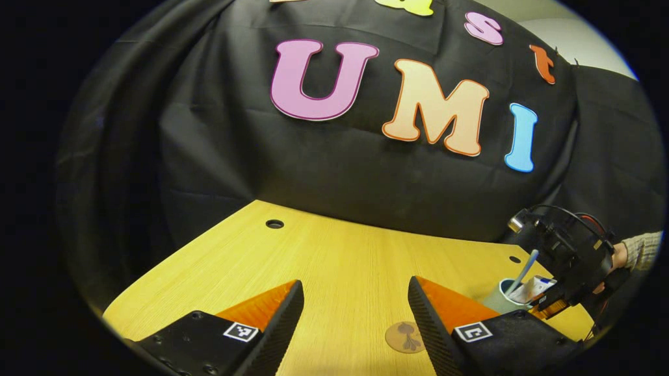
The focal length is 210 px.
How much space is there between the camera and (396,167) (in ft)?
2.03

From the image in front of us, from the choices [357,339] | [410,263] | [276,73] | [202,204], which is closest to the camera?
[357,339]

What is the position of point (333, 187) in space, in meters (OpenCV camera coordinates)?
(-0.002, -0.002, 0.665)

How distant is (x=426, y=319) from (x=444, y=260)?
1.719 feet

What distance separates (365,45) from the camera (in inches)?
19.11

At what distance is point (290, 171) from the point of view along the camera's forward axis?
2.169 ft

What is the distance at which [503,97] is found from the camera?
48.9 cm

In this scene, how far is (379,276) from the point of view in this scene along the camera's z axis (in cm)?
42.4

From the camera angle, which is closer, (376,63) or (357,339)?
(357,339)

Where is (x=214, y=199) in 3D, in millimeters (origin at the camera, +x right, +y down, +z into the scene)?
(-429, 44, 654)

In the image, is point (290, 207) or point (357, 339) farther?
point (290, 207)

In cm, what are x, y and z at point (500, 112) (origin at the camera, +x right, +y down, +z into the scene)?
(56.8, -31.2, 51.0)

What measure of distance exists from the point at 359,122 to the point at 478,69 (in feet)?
1.63

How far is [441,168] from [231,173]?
697mm

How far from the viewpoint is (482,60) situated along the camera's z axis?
0.46 meters

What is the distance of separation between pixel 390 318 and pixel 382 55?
0.76 metres

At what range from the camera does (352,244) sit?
21.77 inches

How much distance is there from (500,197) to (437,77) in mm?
537

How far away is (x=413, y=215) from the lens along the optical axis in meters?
0.66

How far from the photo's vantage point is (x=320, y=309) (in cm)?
30.7

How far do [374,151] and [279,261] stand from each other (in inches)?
17.10

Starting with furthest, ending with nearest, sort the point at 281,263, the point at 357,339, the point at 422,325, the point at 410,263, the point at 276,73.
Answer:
the point at 276,73
the point at 410,263
the point at 281,263
the point at 357,339
the point at 422,325
